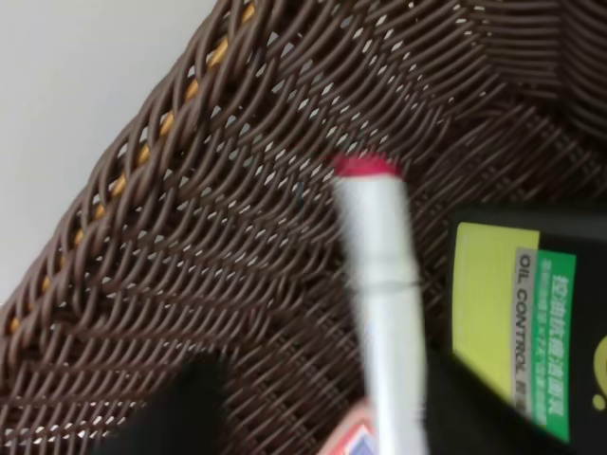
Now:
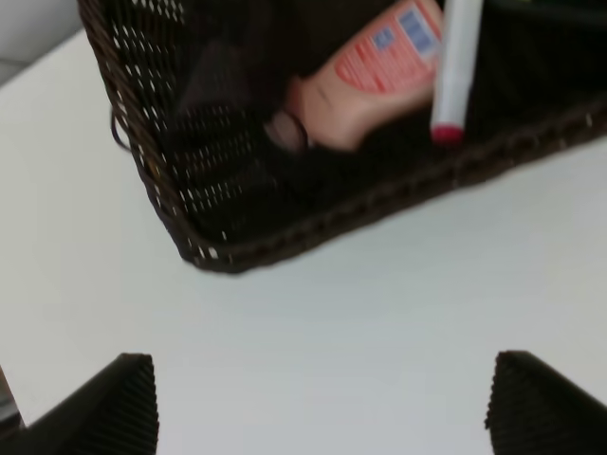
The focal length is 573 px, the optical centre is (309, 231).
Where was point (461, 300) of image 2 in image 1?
out of view
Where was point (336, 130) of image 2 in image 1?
out of view
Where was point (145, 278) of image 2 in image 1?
out of view
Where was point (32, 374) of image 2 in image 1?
out of view
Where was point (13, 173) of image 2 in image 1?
out of view
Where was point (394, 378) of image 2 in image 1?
out of view
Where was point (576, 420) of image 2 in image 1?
on the gripper
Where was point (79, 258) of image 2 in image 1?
out of view
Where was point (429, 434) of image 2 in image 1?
out of view
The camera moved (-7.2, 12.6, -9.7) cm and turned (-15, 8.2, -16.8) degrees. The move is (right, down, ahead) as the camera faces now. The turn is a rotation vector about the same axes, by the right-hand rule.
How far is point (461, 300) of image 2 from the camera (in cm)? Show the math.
In image 1: out of view, so can't triangulate
Estimated depth ≈ 34.4 cm
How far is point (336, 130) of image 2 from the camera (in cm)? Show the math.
In image 1: out of view, so can't triangulate
Estimated depth ≈ 30.8 cm
